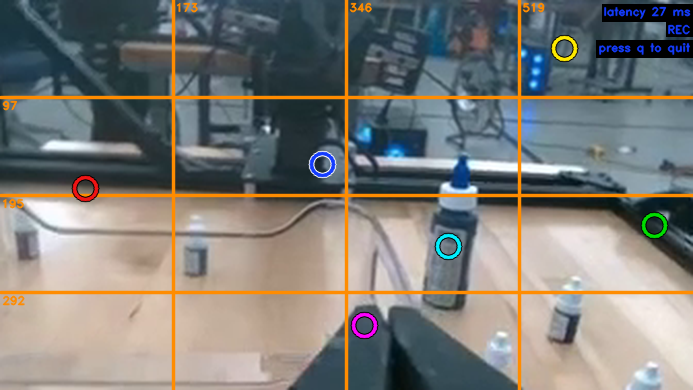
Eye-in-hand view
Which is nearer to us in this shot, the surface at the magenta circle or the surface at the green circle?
The surface at the magenta circle.

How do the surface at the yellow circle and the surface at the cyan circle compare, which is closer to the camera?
The surface at the cyan circle.

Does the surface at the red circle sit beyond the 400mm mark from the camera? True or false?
True.

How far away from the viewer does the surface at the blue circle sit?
759mm.

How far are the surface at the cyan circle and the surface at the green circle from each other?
303mm.

